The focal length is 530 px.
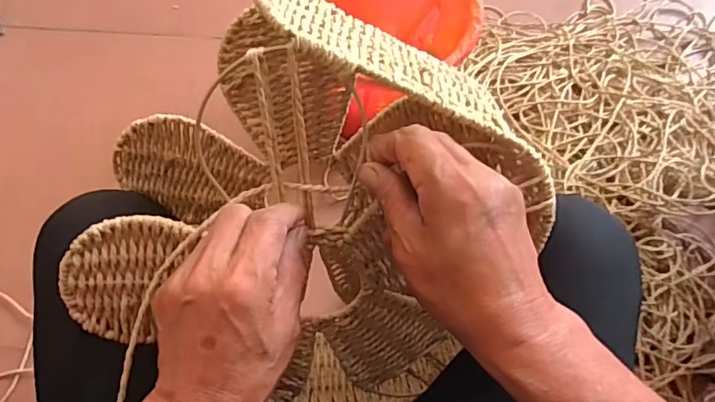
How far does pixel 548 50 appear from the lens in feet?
3.270

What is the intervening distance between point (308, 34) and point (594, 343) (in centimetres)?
24.6

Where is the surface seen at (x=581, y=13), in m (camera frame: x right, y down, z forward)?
(0.426, -0.362, 1.071)

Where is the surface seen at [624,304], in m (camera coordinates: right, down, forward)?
(0.215, 0.085, 0.451)

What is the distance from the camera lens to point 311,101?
0.443 metres

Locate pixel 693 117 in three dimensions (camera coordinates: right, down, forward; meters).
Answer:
(0.536, -0.134, 0.907)

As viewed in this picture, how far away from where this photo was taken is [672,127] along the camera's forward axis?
899 millimetres

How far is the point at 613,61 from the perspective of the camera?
990 millimetres

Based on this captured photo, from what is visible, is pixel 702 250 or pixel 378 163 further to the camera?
pixel 702 250

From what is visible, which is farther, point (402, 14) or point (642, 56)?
point (642, 56)

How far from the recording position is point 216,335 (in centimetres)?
28.6

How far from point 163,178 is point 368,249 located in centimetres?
21.8

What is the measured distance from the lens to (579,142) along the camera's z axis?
88.3cm

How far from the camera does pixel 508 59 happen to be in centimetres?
98.2

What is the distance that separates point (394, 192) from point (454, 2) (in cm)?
55.2

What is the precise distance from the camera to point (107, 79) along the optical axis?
94.8cm

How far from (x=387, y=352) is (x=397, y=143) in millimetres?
213

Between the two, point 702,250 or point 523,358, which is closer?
point 523,358

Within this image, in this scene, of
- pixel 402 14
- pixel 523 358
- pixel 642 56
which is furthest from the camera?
pixel 642 56

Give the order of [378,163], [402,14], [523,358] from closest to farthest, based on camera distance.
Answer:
[523,358] < [378,163] < [402,14]

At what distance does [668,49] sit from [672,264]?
41.8 cm

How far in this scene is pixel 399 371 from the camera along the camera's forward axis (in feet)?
1.542

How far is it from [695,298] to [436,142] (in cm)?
76.4
